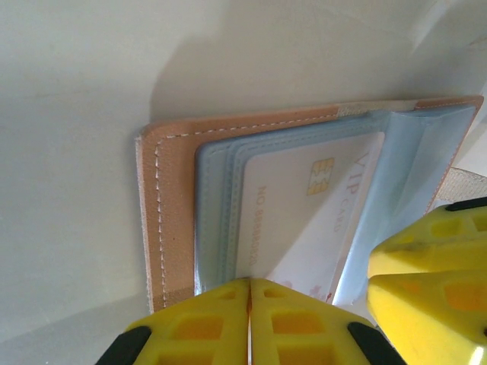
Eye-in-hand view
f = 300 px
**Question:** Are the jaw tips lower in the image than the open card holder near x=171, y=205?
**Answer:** yes

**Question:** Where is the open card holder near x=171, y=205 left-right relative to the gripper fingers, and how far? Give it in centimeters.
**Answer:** left: 1.9

